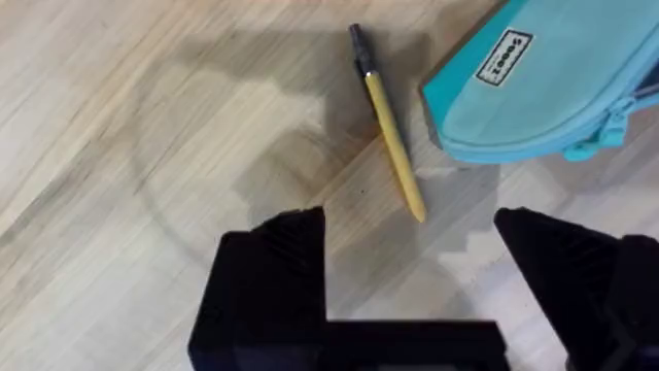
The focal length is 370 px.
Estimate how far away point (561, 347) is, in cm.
32.1
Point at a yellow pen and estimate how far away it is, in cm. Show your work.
Position in the image: (391, 134)
Opposite edges: (352, 24), (419, 221)
Span in the image = √((419 - 352)² + (221 - 24)²) = 208 px
Physical span ≈ 14.6 cm
Distance = focal length · physical span / span in the image = 370 · 14.6 / 208 = 26.0 cm
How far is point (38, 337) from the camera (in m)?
0.29
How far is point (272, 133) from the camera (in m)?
0.27
